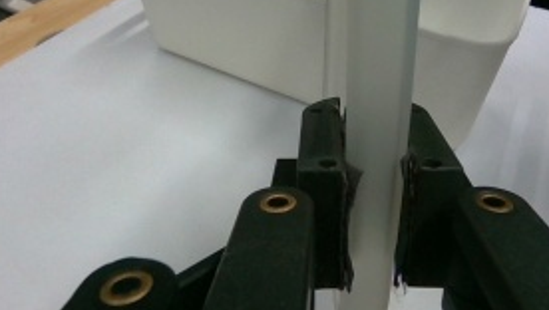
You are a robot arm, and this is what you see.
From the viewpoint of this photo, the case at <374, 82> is 70 mm away.
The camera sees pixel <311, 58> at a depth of 283 mm.
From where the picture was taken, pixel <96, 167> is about 292 mm away.
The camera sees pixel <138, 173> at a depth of 287 mm.
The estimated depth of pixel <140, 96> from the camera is 337 mm.
